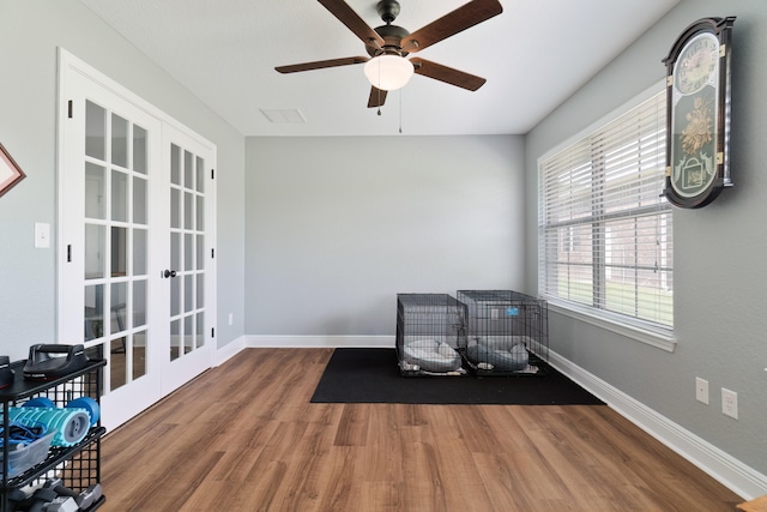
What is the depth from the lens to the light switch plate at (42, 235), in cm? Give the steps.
Edges: (42, 222), (42, 249)
Real size across the line of sight ≈ 13.1 cm
Apparent size = 249 − 222 = 27 px
Focal length ≈ 340 px
Depth = focal length × real size ÷ apparent size = 340 × 13.1 ÷ 27 = 165.0 cm
